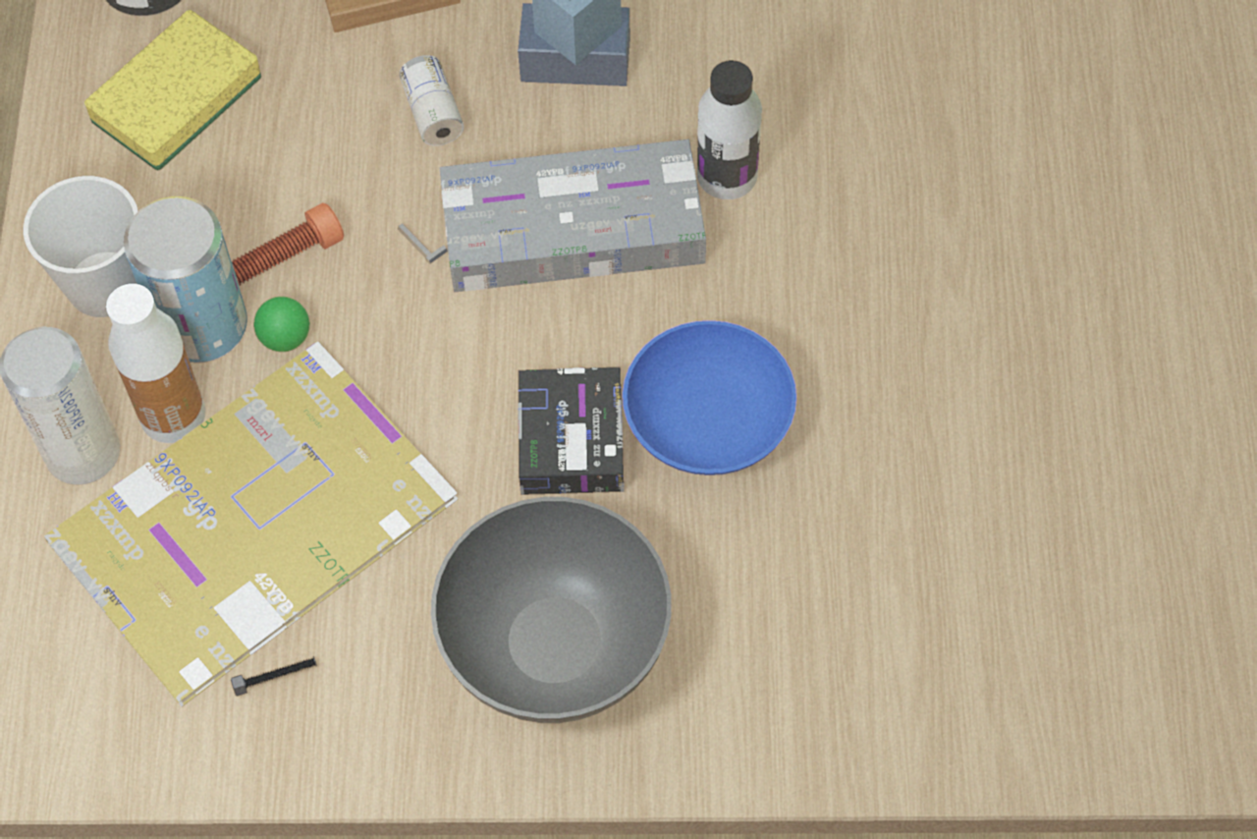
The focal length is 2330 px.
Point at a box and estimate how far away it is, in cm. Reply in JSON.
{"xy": [573, 215], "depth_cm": 167.8}
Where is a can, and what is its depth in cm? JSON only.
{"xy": [188, 274], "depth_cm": 156.1}
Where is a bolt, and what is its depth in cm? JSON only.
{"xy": [246, 683], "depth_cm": 153.9}
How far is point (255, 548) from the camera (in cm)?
158.4
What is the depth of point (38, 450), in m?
1.591
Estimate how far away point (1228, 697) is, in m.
1.536
